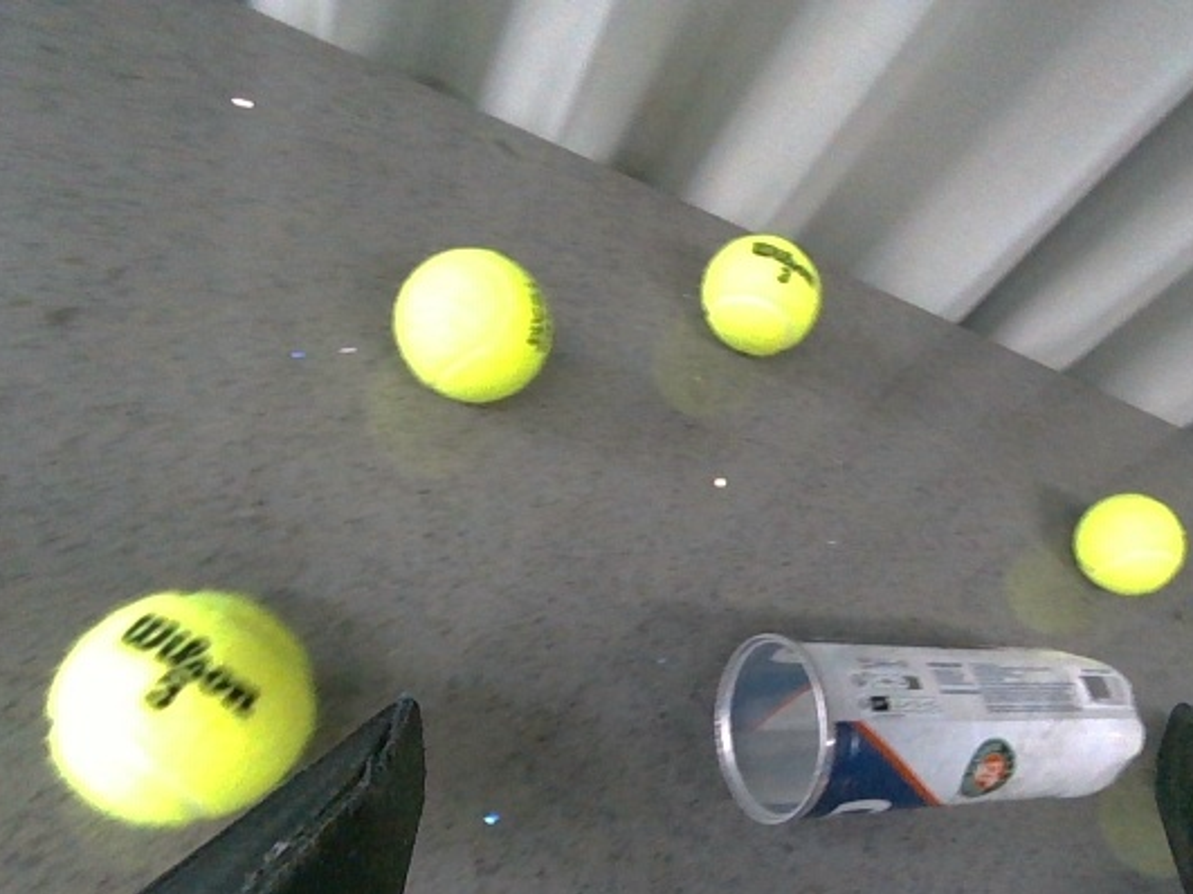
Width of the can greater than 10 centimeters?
no
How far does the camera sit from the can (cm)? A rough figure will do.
33 centimeters
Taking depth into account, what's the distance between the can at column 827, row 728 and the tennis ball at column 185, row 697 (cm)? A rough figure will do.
21 centimeters
